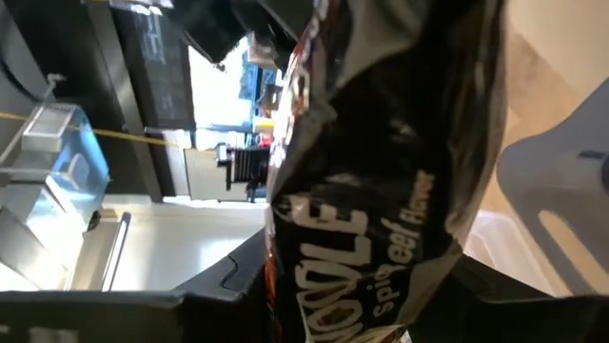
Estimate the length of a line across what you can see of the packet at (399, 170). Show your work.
Real size ≈ 4.2 cm
Edge pixels: (269, 168), (490, 173)
Apparent size = √((490 − 269)² + (173 − 168)²) = 221 px
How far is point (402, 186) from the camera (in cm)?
5.5
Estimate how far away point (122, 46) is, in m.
3.04
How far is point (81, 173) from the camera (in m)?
3.34
